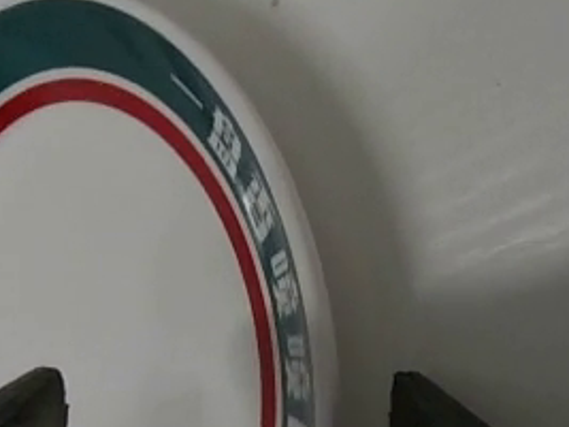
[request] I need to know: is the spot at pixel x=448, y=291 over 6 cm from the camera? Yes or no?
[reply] yes
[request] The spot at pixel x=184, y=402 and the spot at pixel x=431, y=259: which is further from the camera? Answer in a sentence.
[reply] Of the pair the spot at pixel x=184, y=402 and the spot at pixel x=431, y=259, the one farther out is the spot at pixel x=184, y=402.
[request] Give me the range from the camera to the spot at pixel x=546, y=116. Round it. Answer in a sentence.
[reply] From where the picture was taken, the spot at pixel x=546, y=116 is about 13 cm away.
